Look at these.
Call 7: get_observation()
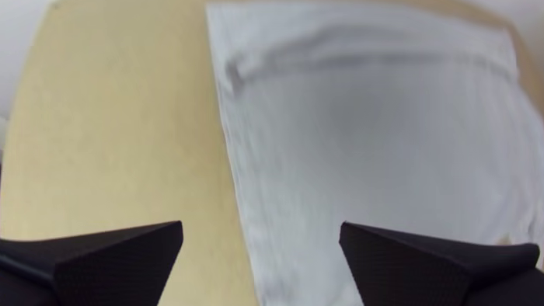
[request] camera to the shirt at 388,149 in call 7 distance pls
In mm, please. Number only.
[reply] 280
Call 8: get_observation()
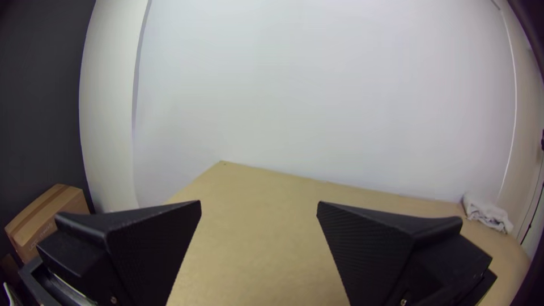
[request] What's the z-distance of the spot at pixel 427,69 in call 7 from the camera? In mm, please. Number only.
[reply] 336
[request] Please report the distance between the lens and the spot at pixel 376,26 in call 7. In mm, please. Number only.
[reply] 348
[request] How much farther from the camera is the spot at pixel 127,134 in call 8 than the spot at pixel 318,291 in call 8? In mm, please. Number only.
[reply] 467
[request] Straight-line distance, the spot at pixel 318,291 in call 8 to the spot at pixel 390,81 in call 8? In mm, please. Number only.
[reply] 561
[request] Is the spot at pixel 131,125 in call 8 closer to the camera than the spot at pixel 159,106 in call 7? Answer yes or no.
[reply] no
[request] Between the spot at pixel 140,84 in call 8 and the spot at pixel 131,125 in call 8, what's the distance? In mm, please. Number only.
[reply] 170
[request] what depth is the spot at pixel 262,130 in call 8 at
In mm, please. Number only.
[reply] 561
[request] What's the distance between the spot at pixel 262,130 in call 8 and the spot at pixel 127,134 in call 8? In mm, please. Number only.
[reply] 552
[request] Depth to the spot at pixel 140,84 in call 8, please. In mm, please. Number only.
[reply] 591
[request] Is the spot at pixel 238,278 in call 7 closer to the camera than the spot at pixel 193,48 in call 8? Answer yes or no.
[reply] yes
